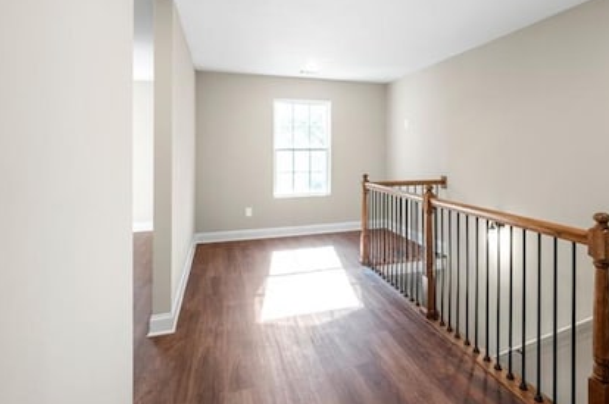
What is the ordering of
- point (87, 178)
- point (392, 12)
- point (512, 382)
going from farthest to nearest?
point (392, 12) → point (512, 382) → point (87, 178)

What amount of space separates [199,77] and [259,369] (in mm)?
4313

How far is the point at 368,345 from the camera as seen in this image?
2525 millimetres

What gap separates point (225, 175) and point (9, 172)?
4928 mm

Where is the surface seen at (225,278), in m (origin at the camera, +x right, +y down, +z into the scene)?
(-0.75, 0.75, 4.10)

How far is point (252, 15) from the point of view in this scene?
309 centimetres

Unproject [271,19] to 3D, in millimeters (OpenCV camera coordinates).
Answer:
(-266, -1611, 3164)

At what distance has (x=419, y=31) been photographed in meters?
3.27

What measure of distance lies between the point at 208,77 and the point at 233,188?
165cm

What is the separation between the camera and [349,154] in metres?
5.99

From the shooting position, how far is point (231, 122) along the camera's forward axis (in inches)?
220

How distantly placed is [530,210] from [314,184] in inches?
137

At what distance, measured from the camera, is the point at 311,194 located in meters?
5.95

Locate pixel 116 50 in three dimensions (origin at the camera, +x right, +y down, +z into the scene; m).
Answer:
(-0.63, -0.54, 1.37)

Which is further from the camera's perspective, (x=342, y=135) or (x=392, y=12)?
(x=342, y=135)

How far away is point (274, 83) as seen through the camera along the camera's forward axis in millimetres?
5613

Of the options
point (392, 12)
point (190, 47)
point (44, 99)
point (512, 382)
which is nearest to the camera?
point (44, 99)

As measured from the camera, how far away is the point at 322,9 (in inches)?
112

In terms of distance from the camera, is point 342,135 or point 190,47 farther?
point 342,135

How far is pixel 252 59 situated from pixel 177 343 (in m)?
3.28

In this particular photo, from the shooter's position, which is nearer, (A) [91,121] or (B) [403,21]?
(A) [91,121]

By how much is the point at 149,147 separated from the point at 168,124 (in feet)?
14.4

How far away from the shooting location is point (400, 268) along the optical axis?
13.0ft
